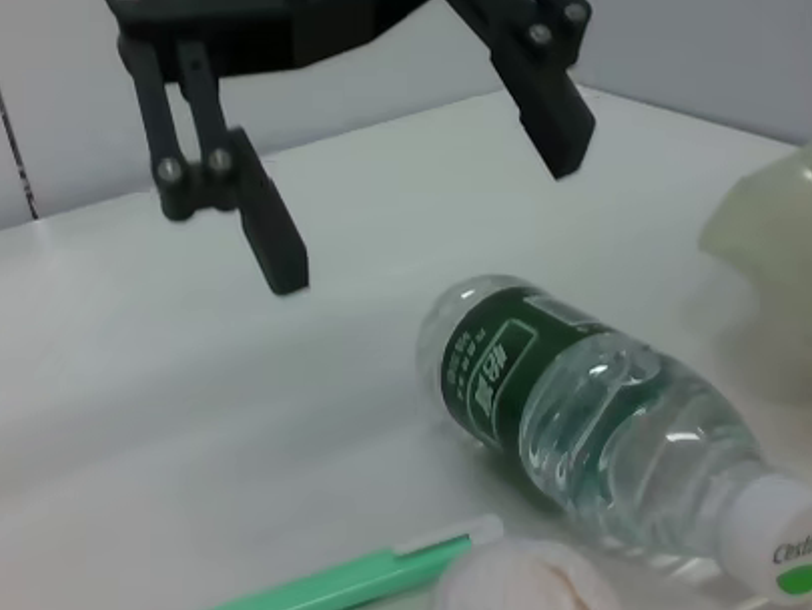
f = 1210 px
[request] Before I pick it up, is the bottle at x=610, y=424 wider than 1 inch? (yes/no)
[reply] Yes.
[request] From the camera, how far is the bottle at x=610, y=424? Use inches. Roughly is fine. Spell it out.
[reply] Fourteen inches.
